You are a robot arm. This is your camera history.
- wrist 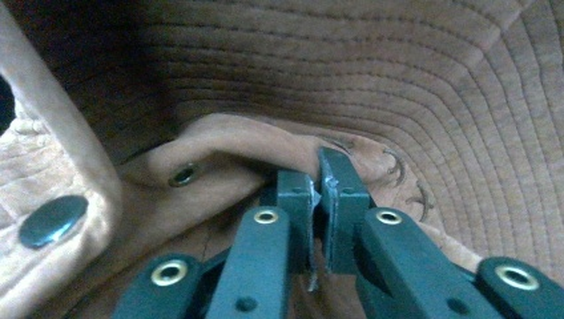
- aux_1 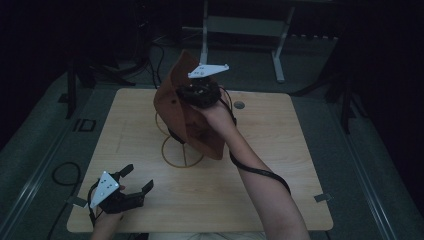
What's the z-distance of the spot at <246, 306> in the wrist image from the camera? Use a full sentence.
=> Seen from the camera, the spot at <246, 306> in the wrist image lies at a depth of 5.2 cm.
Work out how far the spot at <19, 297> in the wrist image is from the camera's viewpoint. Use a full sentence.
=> From the lens, the spot at <19, 297> in the wrist image is about 7.0 cm away.
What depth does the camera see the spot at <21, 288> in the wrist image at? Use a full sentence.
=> The spot at <21, 288> in the wrist image has a depth from the camera of 7.0 cm.
